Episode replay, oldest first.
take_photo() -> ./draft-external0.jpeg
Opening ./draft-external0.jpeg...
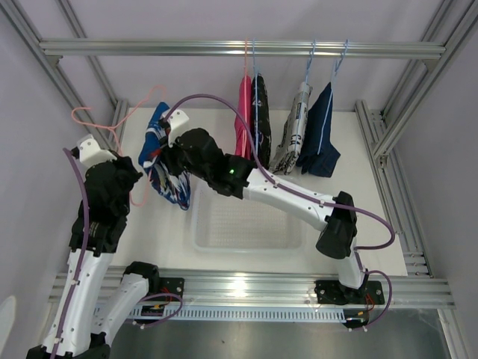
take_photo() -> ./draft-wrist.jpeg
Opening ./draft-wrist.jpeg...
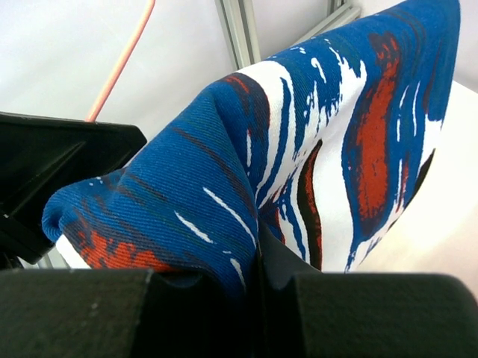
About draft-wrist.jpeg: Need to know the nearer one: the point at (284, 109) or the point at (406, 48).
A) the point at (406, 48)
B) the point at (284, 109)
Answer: B
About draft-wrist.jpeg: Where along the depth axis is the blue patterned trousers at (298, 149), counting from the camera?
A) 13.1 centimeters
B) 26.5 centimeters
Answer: A
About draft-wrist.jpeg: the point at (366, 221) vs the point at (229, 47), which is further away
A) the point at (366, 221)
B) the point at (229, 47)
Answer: B
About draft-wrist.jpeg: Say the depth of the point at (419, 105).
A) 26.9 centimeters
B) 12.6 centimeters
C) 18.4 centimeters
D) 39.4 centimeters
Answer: C
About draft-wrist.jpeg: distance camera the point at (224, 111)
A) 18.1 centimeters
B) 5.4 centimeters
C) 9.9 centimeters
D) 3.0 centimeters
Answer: C
